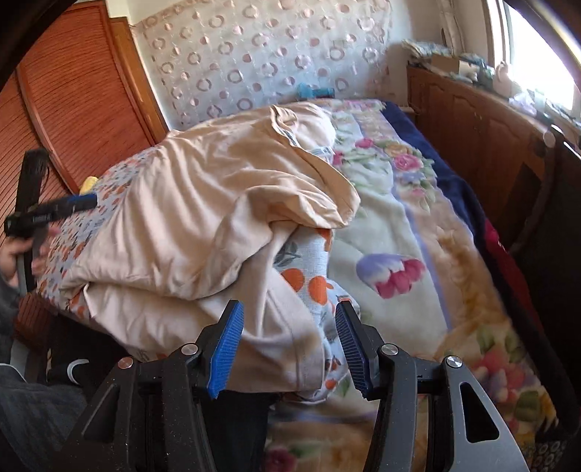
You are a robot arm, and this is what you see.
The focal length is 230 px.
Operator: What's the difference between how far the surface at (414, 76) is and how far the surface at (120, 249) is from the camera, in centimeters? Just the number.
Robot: 130
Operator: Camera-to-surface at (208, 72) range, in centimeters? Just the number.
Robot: 185
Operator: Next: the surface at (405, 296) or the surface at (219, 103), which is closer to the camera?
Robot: surface at (405, 296)
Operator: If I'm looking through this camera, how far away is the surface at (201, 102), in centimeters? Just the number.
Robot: 211
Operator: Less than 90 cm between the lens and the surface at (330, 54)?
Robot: no
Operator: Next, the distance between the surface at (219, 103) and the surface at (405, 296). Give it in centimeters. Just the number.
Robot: 252
